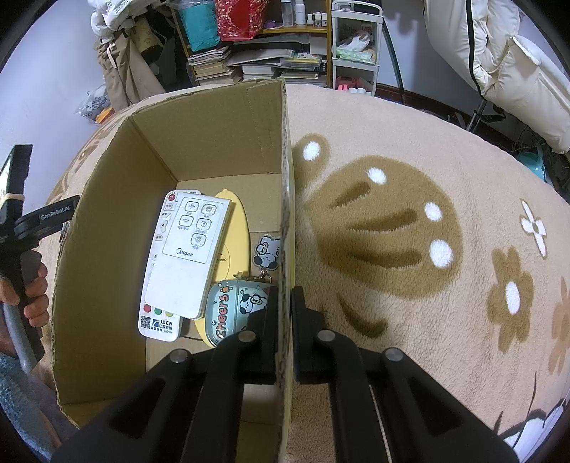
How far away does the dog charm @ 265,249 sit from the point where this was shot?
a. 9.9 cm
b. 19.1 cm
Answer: b. 19.1 cm
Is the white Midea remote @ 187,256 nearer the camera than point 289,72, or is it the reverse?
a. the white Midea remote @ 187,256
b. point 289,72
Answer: a. the white Midea remote @ 187,256
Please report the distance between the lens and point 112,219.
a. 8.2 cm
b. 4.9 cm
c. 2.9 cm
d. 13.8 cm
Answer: d. 13.8 cm
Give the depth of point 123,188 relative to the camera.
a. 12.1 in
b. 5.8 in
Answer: b. 5.8 in
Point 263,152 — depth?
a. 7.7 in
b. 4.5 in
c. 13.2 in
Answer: a. 7.7 in
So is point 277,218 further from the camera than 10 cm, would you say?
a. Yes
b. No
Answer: a. Yes
